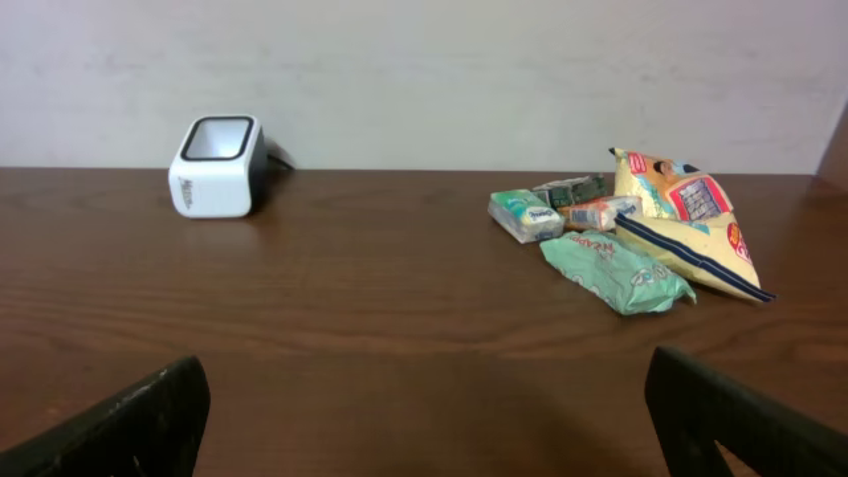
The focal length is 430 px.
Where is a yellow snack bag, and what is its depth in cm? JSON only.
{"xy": [698, 247], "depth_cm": 35.3}
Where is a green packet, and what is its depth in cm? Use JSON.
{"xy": [614, 269], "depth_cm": 35.6}
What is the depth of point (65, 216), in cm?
51.2
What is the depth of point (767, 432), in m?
0.063
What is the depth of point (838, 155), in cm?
57.5
